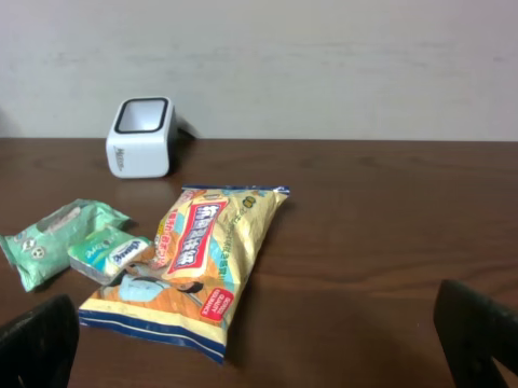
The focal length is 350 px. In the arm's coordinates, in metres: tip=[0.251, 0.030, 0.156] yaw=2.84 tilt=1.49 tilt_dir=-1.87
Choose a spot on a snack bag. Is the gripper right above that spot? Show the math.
Snack bag: pixel (171, 302)
Spot straight below the gripper: below the image
Offset right in the image ≈ -0.062 m
Offset up in the image ≈ 0.117 m
Image right, in the arm's axes = (cos(yaw), sin(yaw)) = (cos(2.84), sin(2.84)) = (-0.955, 0.297)
Image up, in the arm's axes = (-sin(yaw), cos(yaw)) = (-0.297, -0.955)
Move = offset right × image right + offset up × image up = -0.062 × (-0.955, 0.297) + 0.117 × (-0.297, -0.955) = (0.024, -0.130) m
New position = tip + move = (0.251, 0.030) + (0.024, -0.130) = (0.275, -0.100) m
Distance to move = √(0.024² + (-0.130)²) = 0.132 m
Lined up (within 0.02 m)? 0.132 ≥ 0.02, so no
